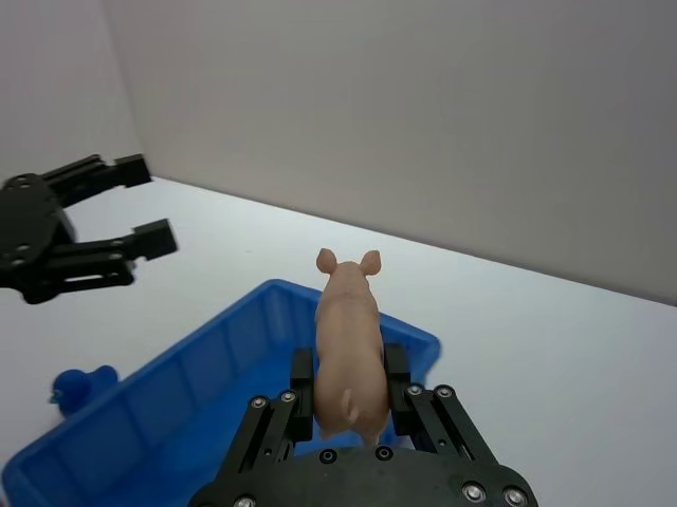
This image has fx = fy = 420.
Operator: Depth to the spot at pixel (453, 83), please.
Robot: 45.7 centimetres.
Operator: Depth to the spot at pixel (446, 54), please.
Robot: 44.6 centimetres.
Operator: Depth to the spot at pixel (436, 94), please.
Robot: 47.2 centimetres.
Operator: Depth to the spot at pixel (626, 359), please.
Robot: 36.9 centimetres.
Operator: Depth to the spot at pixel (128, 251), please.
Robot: 21.4 centimetres.
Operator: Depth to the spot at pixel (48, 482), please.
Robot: 25.8 centimetres.
